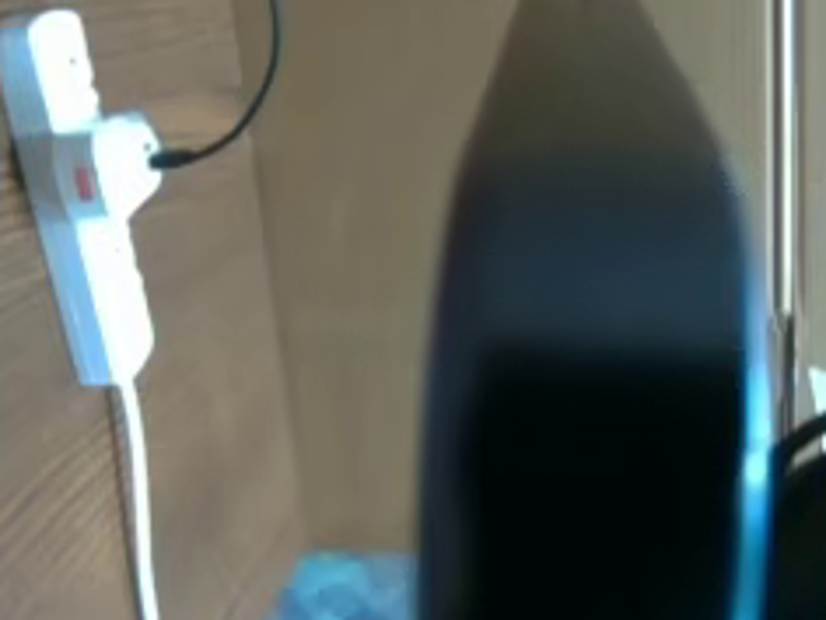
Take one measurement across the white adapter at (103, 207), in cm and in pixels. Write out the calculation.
Actual span ~ 20.5 cm
Edge pixels: (53, 11), (144, 364)
Span in the image = sqrt((144 - 53)**2 + (364 - 11)**2) = 365 px
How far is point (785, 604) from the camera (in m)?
0.230
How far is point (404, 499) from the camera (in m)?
1.056
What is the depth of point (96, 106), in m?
0.635
